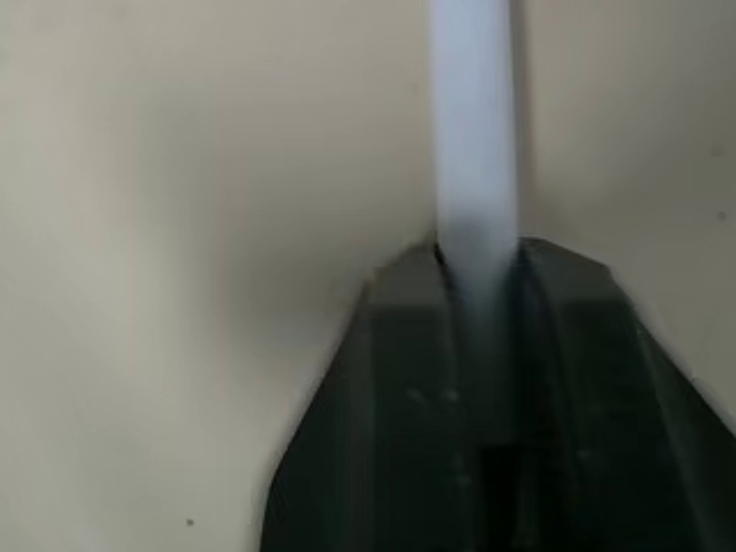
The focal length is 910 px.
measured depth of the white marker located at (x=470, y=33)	3.9 in.
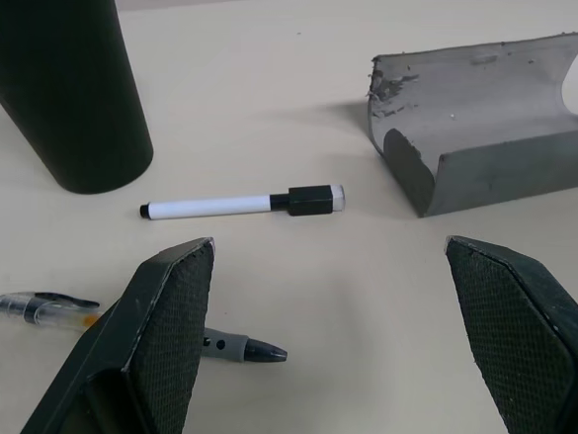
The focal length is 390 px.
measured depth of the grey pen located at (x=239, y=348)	6.1 in.
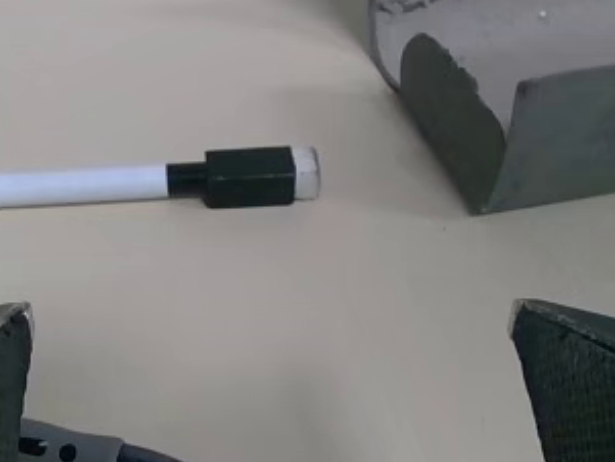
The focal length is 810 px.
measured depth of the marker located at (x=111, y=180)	8.4 in.
